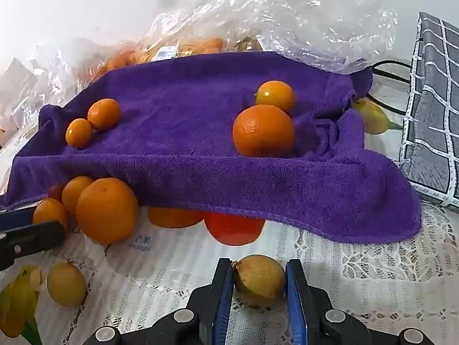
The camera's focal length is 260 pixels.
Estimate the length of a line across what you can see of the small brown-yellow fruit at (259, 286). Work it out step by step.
Physical size ≈ 2.4 cm
Edges: (259, 254), (259, 306)
Size in pixels = 306 - 254 = 52 px
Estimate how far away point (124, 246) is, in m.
0.15
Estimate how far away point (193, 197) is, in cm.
15.8
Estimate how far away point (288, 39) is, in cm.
27.0
